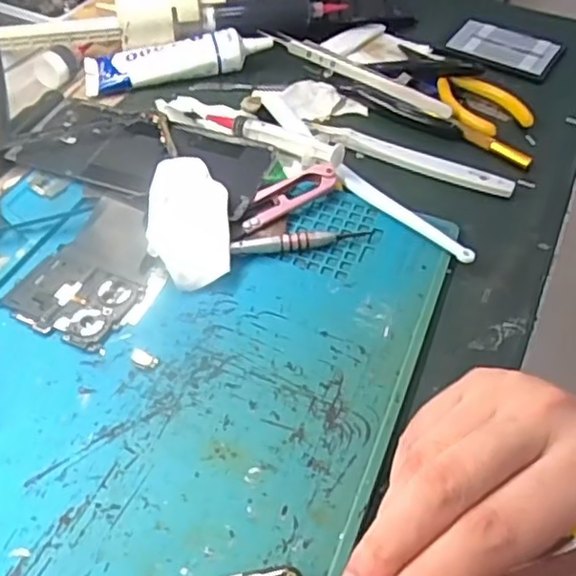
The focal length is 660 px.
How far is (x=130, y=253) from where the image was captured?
1.131 ft

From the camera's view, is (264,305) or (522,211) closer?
(264,305)

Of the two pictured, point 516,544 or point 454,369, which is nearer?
point 516,544

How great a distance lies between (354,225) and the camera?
379 millimetres

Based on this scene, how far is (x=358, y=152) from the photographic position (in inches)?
16.79

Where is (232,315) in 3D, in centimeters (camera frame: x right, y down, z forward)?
(-2.8, 1.4, 33.1)

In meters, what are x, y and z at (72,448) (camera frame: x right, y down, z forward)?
(-0.091, 0.067, 0.278)

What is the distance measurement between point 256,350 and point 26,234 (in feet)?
0.481

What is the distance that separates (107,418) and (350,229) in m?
0.169

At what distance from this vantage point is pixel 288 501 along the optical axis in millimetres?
268

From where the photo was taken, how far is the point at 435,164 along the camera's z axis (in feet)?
1.367

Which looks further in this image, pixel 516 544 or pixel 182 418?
pixel 182 418

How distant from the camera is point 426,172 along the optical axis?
0.417 m

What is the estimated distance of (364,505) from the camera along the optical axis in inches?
10.53

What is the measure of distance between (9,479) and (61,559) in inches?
1.64

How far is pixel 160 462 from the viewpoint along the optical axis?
0.905ft

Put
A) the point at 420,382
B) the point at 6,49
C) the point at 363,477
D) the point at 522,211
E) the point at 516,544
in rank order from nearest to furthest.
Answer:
1. the point at 516,544
2. the point at 363,477
3. the point at 420,382
4. the point at 522,211
5. the point at 6,49

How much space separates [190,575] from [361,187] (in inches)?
9.34

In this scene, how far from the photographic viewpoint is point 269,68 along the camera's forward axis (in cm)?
48.6

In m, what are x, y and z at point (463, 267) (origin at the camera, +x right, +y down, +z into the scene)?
(0.094, -0.011, 0.358)

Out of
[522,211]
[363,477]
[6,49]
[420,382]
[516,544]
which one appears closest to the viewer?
[516,544]

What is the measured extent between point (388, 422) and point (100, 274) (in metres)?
0.162

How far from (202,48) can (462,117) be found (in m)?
0.190
